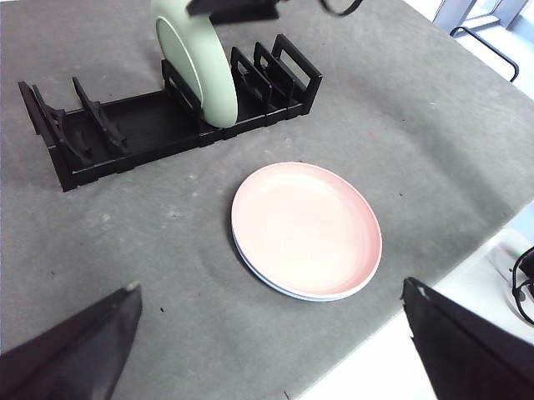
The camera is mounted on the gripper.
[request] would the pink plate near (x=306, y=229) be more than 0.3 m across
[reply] no
